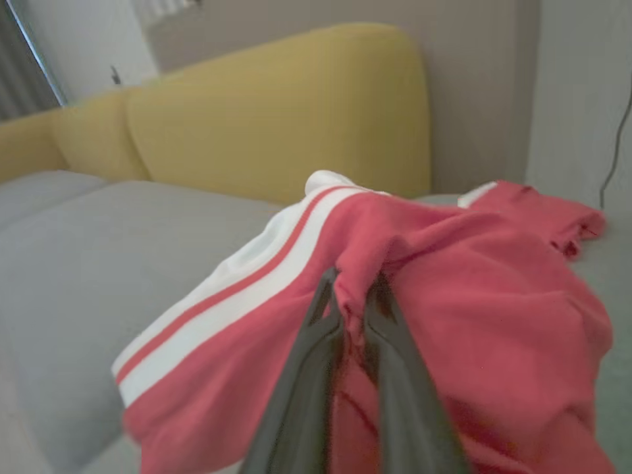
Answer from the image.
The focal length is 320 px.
<question>Need depth of pixel (220, 199) from the camera.</question>
<answer>876 mm</answer>
<question>Which is the closer of the two, pixel (395, 75) or pixel (39, 68)?</question>
<answer>pixel (395, 75)</answer>
<question>Give the 3D distance separating pixel (102, 147) and pixel (395, 75).</question>
<answer>1471 mm</answer>
<question>Tell me the distance between the camera and pixel (102, 147).</question>
<answer>1580 mm</answer>
<question>Check whether the distance from the camera to pixel (375, 160) is below 1000 mm.</question>
<answer>yep</answer>
<question>From the camera, how far is pixel (70, 276)?</question>
<answer>631 mm</answer>
<question>Give an estimate of the distance between pixel (293, 198) and pixel (39, 68).</question>
<answer>3115 mm</answer>
<question>If I'm looking through this camera, how far away is pixel (293, 198)?</question>
<answer>798 mm</answer>
